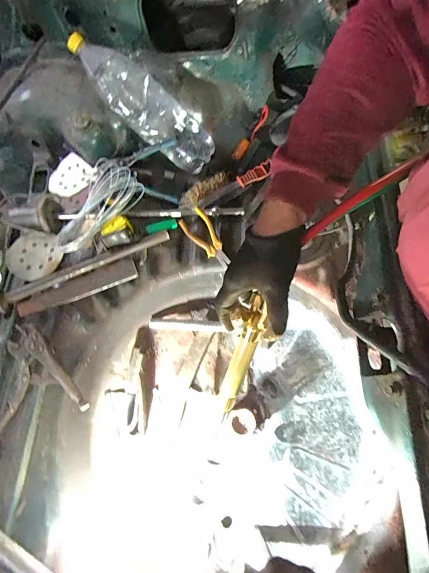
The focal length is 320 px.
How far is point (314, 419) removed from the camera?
0.69m

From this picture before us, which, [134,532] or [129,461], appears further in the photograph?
[129,461]

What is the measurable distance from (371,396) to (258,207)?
47.0cm

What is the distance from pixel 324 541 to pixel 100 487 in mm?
435

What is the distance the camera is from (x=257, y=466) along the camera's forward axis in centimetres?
67.1

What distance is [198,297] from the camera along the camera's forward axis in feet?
2.62

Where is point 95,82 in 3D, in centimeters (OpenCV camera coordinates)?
(-24.1, -41.3, 64.9)

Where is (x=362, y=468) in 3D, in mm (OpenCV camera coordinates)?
(293, 360, 633)

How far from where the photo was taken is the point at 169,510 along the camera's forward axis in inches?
25.63

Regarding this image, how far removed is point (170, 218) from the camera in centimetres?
72.0

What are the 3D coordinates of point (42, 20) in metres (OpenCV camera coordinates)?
(-0.350, -0.542, 0.652)

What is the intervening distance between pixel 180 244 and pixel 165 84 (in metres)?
0.37

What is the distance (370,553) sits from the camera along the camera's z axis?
1.674 ft

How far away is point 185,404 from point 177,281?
27.3 cm

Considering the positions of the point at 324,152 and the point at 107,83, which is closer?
the point at 324,152

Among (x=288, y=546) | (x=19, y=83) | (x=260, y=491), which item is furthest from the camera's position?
(x=19, y=83)

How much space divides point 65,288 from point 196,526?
55.6cm

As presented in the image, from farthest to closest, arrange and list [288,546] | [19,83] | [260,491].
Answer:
1. [19,83]
2. [260,491]
3. [288,546]

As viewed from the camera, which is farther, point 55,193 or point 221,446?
point 55,193

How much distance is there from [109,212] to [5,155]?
0.51 m

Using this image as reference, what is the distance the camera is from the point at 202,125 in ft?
2.54

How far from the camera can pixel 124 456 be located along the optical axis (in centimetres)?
68.0

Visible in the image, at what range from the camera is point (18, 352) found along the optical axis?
0.63 meters
